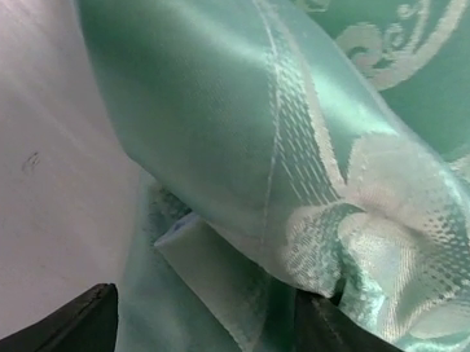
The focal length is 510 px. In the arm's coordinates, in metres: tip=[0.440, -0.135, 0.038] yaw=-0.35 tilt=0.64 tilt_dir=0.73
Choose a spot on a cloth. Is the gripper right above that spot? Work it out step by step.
Cloth: pixel (335, 145)
Spot straight below the gripper: (203, 297)
Error right in the image ≈ 0.013 m
Error up in the image ≈ 0.049 m
Image right, in the arm's axes = (cos(yaw), sin(yaw)) = (cos(-0.35), sin(-0.35)) = (0.939, -0.343)
Image up, in the arm's axes = (-sin(yaw), cos(yaw)) = (0.343, 0.939)
Move = error right * image right + error up * image up = 0.013 * (0.939, -0.343) + 0.049 * (0.343, 0.939) = (0.029, 0.042) m
Target = tip + move = (0.440, -0.135) + (0.029, 0.042) = (0.469, -0.093) m
Distance to move = sqrt(0.029^2 + 0.042^2) = 0.051 m
Lined up (within 0.02 m)? 0.051 >= 0.02, so no
